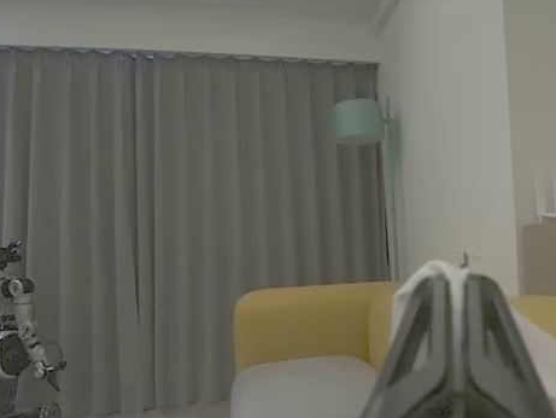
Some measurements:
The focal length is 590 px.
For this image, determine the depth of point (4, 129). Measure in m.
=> 3.81 m
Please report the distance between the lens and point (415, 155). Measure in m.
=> 3.09 m
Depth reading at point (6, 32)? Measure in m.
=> 3.82 m
